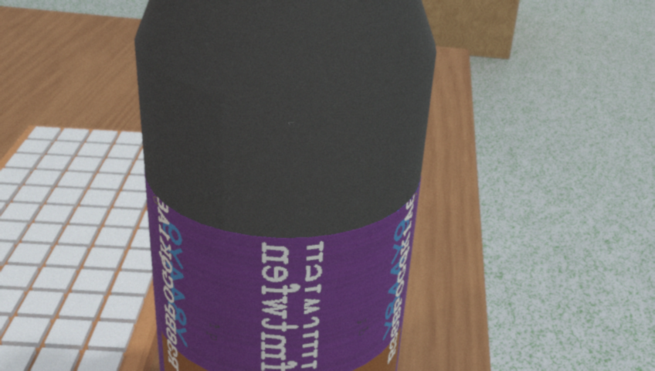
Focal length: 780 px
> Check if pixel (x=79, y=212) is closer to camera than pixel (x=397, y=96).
no
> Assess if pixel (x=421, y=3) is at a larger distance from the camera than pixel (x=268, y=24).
yes
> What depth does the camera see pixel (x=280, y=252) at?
around 7.3 inches
